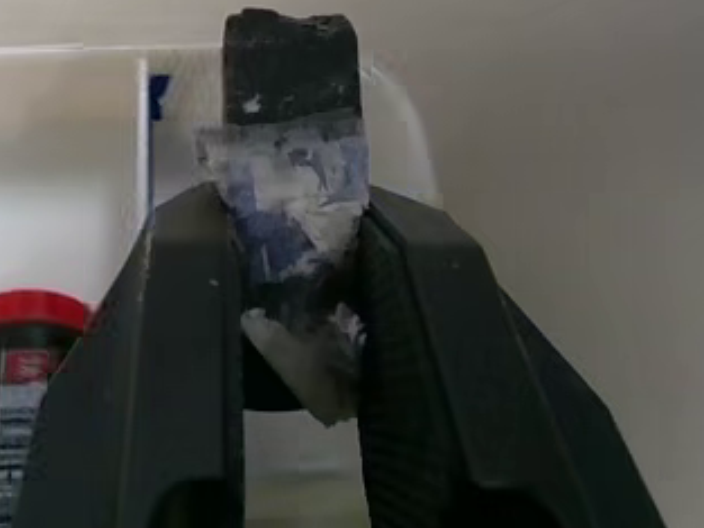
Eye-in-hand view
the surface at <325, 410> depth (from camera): 8.9 cm
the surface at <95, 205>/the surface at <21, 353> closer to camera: The surface at <21, 353>
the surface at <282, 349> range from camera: 8.7 cm
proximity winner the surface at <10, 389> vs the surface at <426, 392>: The surface at <426, 392>
